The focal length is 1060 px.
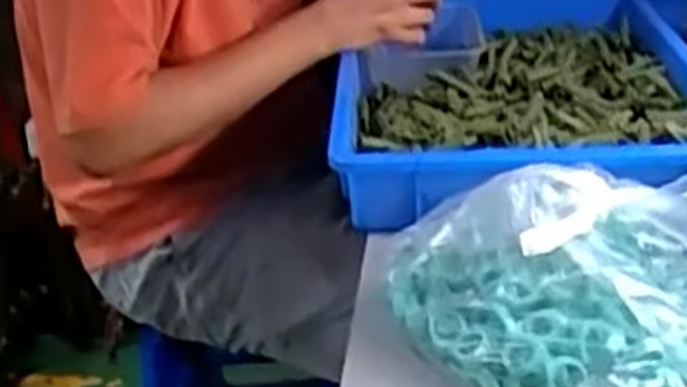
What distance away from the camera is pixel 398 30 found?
1.177 metres

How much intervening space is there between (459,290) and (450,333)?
1.70 inches

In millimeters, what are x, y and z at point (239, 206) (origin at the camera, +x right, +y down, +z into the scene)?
(-113, 14, 1161)

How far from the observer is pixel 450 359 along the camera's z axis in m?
0.705

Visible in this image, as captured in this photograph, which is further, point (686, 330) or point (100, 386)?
point (100, 386)

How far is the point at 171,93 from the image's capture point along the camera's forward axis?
3.677ft

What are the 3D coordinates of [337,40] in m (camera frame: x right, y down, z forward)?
(-0.006, -0.163, 1.137)

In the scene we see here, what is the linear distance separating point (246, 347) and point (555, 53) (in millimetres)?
500

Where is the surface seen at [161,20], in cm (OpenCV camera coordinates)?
(-19.8, -18.9, 115.9)

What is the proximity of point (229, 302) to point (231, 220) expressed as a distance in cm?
10.4

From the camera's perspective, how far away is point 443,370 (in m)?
0.710

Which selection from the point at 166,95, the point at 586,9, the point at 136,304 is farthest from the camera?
the point at 586,9

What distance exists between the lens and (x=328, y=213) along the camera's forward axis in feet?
4.066

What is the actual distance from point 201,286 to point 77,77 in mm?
269

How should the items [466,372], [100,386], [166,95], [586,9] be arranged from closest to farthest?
[466,372] < [166,95] < [586,9] < [100,386]

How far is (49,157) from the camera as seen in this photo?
128.7cm

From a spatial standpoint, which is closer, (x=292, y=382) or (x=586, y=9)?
(x=586, y=9)

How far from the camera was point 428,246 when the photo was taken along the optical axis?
771 mm

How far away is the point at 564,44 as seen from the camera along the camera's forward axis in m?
1.240

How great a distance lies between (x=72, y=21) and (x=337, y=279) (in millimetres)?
385

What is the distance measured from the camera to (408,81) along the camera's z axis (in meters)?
1.206

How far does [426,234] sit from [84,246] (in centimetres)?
63.2
